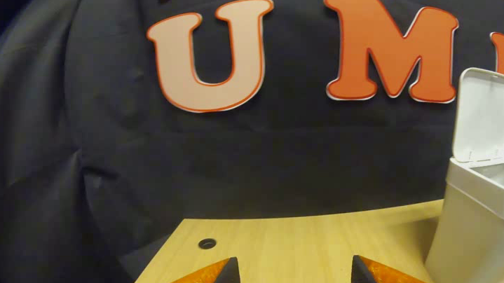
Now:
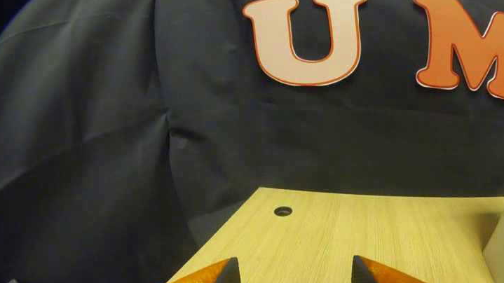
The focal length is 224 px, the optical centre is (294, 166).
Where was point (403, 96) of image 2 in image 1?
[315, 112]
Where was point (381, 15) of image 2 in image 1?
[289, 24]
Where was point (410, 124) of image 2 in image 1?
[325, 140]
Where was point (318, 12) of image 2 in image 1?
[220, 28]
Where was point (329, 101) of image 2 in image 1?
[238, 125]
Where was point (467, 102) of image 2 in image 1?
[387, 111]
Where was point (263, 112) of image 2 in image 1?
[170, 142]
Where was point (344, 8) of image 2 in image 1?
[247, 20]
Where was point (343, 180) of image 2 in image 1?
[263, 205]
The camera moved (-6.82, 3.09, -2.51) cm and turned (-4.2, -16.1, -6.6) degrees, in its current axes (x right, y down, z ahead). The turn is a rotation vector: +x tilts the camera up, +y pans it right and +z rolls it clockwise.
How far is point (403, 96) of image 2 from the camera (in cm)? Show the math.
Same point in image 1: (315, 112)
Lens distortion: too large to triangulate
Estimated depth ≈ 47.7 cm
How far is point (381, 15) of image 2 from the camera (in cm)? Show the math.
Same point in image 1: (289, 24)
Lens distortion: too large to triangulate
Estimated depth ≈ 38.2 cm
